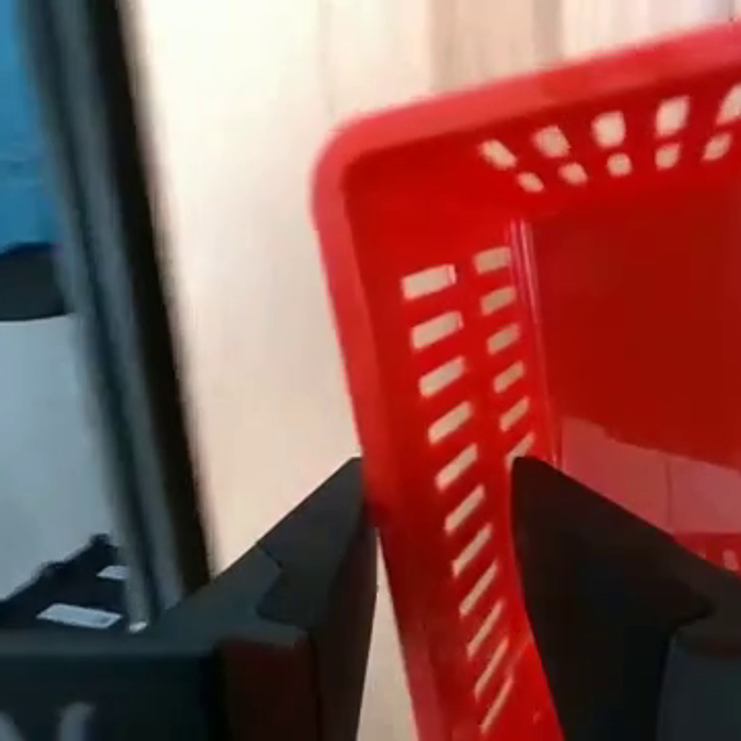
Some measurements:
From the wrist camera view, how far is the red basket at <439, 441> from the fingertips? 1.3 centimeters.
